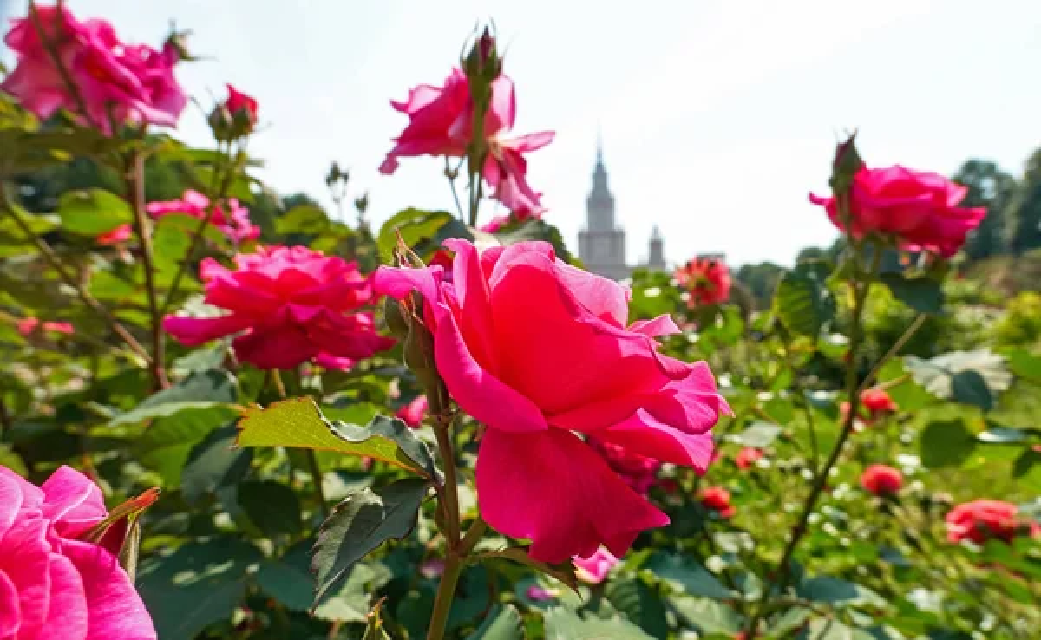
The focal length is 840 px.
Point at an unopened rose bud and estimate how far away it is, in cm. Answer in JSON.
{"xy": [845, 165], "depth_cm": 48.0}
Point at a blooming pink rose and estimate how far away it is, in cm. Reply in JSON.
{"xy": [556, 392], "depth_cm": 23.5}
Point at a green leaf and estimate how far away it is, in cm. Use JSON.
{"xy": [335, 436], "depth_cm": 23.4}
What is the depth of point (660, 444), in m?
0.240
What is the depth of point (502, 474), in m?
0.230
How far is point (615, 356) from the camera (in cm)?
23.2
